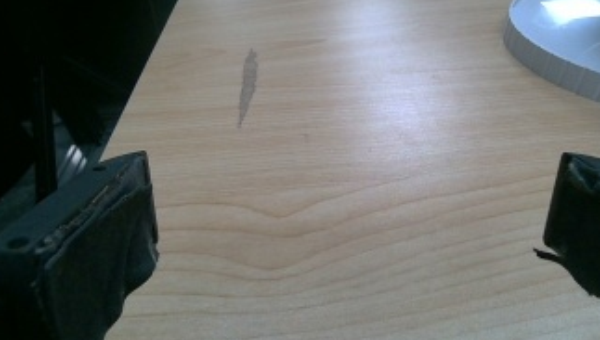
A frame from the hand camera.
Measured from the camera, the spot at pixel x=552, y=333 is 12.0 centimeters away.
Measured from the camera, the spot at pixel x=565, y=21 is 25.3 centimeters away.
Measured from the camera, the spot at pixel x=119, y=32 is 117.6 centimeters away.
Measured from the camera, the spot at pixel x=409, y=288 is 13.6 centimeters away.
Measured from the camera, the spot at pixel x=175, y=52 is 29.0 centimeters away.
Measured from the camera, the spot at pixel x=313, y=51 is 27.3 centimeters away.
